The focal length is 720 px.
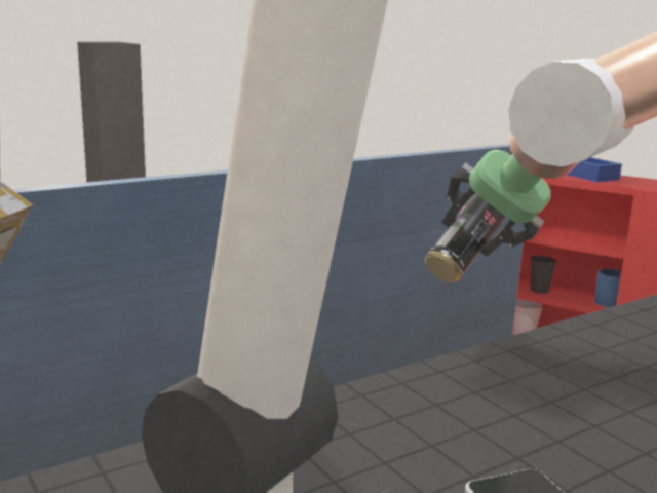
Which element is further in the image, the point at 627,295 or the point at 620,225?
the point at 620,225

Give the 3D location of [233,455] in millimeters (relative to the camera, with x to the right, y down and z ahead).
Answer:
(-55, 121, 418)

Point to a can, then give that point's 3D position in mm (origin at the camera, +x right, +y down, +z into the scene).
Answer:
(463, 239), at (173, -9, 935)

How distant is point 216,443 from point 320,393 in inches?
3.34

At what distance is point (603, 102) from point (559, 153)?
6.0cm

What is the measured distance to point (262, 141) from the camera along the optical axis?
1.219 ft

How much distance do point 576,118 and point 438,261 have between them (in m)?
0.299

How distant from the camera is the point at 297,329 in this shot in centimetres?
42.0

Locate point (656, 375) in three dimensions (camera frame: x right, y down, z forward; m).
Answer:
(0.377, 0.148, 0.843)

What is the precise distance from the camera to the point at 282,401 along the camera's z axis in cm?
44.0

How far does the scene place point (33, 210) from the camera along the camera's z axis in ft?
2.955

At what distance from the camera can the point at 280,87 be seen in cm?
35.9

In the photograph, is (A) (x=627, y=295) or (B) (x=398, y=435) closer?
(B) (x=398, y=435)

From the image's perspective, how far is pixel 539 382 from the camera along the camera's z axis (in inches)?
32.07

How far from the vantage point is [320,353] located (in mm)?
1230

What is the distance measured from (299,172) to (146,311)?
2.322 feet

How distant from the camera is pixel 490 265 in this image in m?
1.411

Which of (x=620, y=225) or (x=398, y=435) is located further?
(x=620, y=225)
